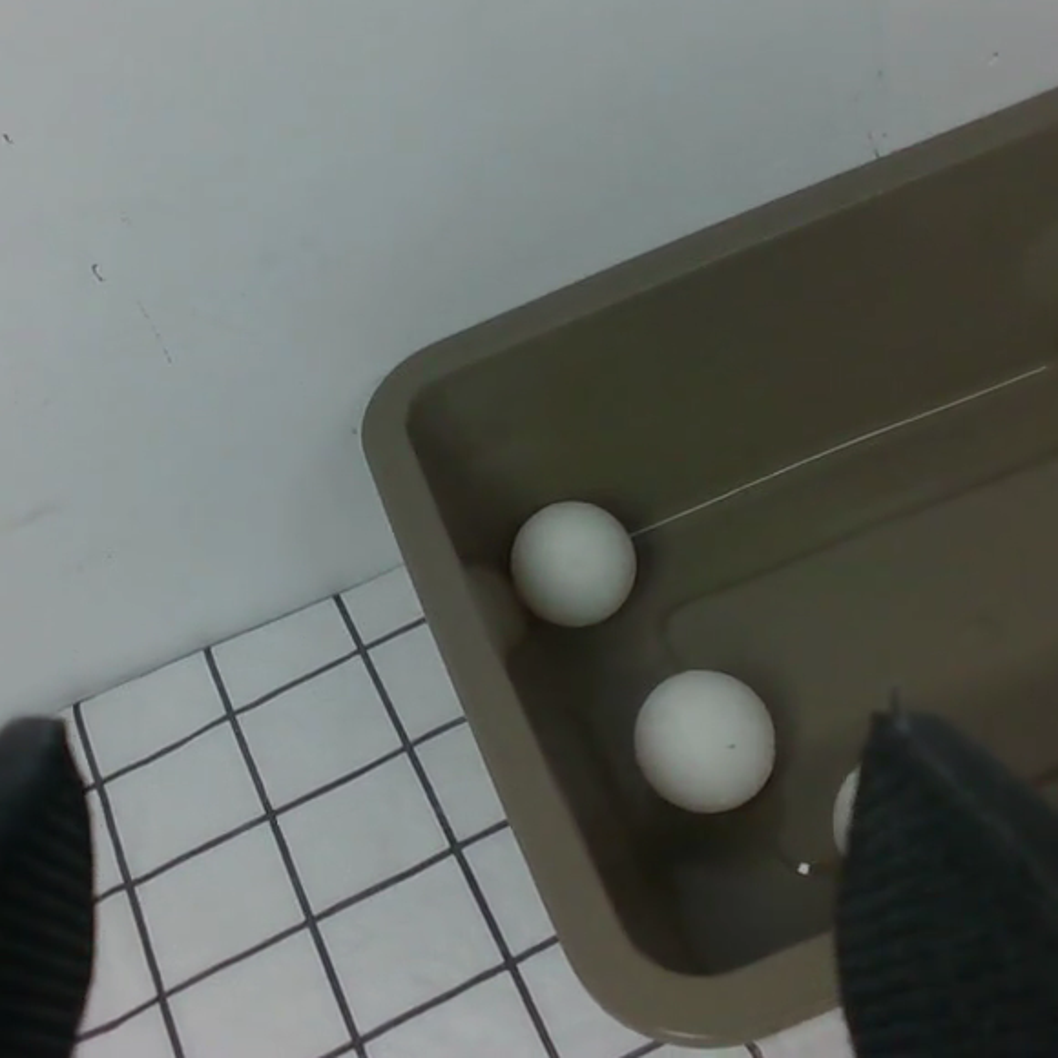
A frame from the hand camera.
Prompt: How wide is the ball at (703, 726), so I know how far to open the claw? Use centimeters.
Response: 3.8 centimeters

